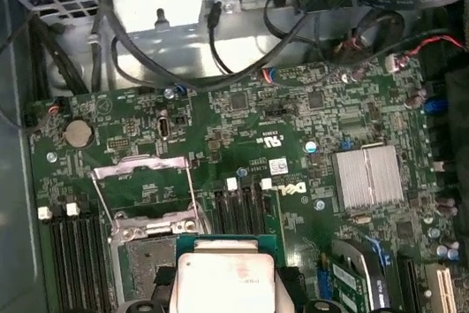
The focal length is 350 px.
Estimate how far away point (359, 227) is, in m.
0.261
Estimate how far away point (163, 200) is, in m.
0.262
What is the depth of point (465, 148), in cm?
22.7
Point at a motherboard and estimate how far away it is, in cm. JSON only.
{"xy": [326, 167], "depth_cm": 26.4}
